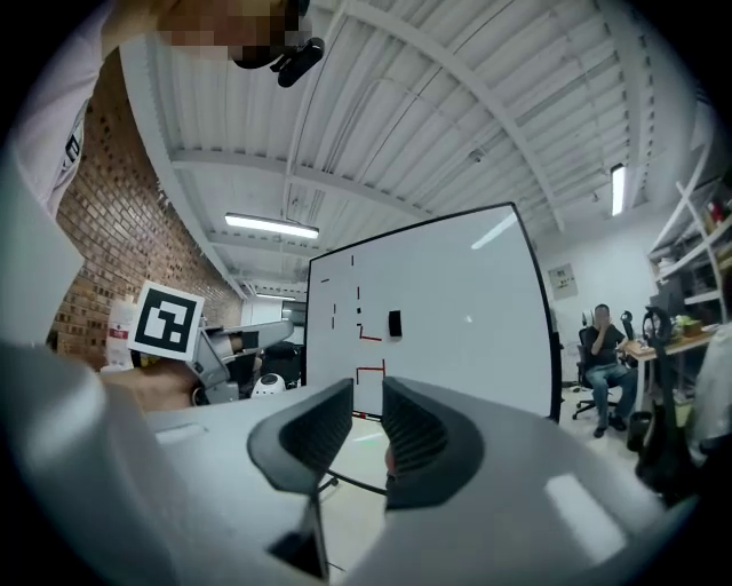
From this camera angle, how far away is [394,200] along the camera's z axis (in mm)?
2062

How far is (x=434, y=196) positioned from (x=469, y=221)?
5.670 feet

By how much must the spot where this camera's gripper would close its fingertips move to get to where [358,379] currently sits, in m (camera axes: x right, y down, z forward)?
(-0.034, 0.362, 0.663)

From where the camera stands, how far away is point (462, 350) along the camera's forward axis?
588 mm

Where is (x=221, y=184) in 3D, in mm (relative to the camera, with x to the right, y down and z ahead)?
(-1807, -1333, 1548)

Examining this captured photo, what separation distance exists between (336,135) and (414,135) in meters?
0.729

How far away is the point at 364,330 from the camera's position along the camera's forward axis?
813 mm

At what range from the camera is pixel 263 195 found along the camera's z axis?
1856mm

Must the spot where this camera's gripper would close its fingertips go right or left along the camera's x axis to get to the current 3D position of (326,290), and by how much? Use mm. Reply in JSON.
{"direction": "left", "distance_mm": 231}

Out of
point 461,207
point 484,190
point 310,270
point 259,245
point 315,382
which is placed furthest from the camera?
point 259,245

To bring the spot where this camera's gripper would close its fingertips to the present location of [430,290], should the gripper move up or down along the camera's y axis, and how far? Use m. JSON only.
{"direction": "up", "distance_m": 0.062}

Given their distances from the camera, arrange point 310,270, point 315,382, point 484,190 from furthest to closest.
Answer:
point 484,190
point 310,270
point 315,382

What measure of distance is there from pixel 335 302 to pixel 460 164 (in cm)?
200.2

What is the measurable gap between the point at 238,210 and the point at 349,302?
2453 millimetres

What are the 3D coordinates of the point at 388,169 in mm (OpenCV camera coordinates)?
(236, -1359, 1675)

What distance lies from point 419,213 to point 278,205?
6.431 ft

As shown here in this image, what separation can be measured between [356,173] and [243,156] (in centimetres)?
123.4

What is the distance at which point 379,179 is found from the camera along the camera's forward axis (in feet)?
5.911

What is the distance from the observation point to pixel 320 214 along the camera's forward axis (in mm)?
2364

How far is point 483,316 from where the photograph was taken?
578 mm

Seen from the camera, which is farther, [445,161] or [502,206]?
[445,161]

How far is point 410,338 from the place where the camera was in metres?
0.699

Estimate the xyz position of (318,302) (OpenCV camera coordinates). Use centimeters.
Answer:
(-29.0, 6.3, 100.6)

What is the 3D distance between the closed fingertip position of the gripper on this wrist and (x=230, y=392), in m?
0.159

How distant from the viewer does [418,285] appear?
0.734 metres

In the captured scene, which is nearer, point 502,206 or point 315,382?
point 502,206

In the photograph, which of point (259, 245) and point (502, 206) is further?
point (259, 245)
